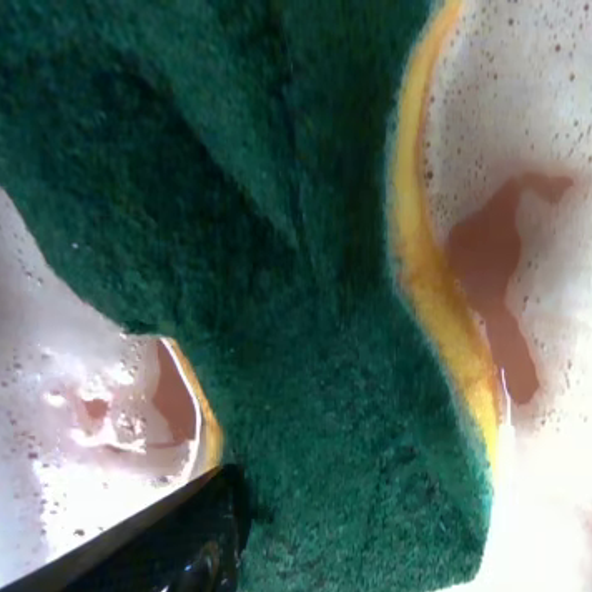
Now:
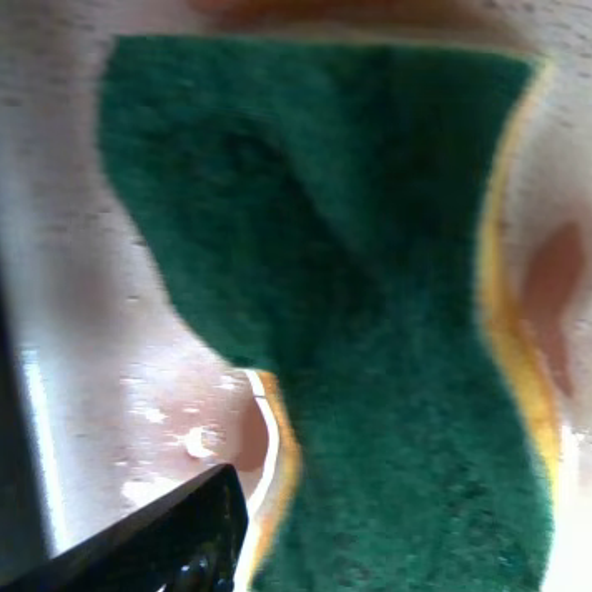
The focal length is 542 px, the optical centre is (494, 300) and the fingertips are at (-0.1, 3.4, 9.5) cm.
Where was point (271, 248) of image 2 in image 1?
[158, 199]
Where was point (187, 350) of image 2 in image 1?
[85, 326]
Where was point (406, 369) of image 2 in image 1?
[324, 329]
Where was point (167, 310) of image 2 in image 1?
[48, 277]
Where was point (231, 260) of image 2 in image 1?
[112, 212]
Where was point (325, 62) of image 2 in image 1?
out of view
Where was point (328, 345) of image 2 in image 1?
[235, 304]
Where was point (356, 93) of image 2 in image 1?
[237, 20]
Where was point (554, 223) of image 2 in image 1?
[493, 180]
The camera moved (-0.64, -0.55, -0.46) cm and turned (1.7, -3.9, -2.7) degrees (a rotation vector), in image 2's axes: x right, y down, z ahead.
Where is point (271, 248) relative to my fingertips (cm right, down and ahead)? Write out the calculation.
Same point in image 1: (158, 199)
Lens distortion: small
With the camera's turn undone = (158, 199) rotated by (-1.7, 3.9, 2.7) degrees = (213, 205)
Disparity in x = 213 − 271 = -58 px
Pixels from centre = 213 − 494 = -281 px
Depth = (focal length × move right − pixels from centre × move ahead) ÷ disparity = (542 × (-0.64) − (-281) × (-0.46)) ÷ (-58) = (-346.88 − 129.26) ÷ (-58) = -476.14 ÷ (-58) = 8.2 cm
Right of the camera = (x − centre x) × depth ÷ focal length = (271 − 494) × 8.2 ÷ 542 = -3.4 cm
Down from the camera = (y − centre y) × depth ÷ focal length = (248 − 300) × 8.2 ÷ 542 = -0.8 cm
Offset = (right, down, depth) − fingertips = (-3.4, -0.8, 8.2) − (-0.1, 3.4, 9.5) = (-3.3, -4.2, -1.3) cm
Would the fingertips close on that exact spot? no
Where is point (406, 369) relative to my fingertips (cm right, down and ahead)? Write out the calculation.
Same point in image 1: (324, 329)
Lens distortion: small
With the camera's turn undone = (324, 329) rotated by (-1.7, 3.9, 2.7) degrees = (362, 337)
Disparity in x = 362 − 406 = -44 px
Pixels from centre = 362 − 494 = -132 px
Depth = (focal length × move right − pixels from centre × move ahead) ÷ disparity = (542 × (-0.64) − (-132) × (-0.46)) ÷ (-44) = (-346.88 − 60.72) ÷ (-44) = -407.6 ÷ (-44) = 9.3 cm
Right of the camera = (x − centre x) × depth ÷ focal length = (406 − 494) × 9.3 ÷ 542 = -1.5 cm
Down from the camera = (y − centre y) × depth ÷ focal length = (369 − 300) × 9.3 ÷ 542 = 1.2 cm
Offset = (right, down, depth) − fingertips = (-1.5, 1.2, 9.3) − (-0.1, 3.4, 9.5) = (-1.4, -2.2, -0.2) cm
Would the fingertips close on that exact spot? no
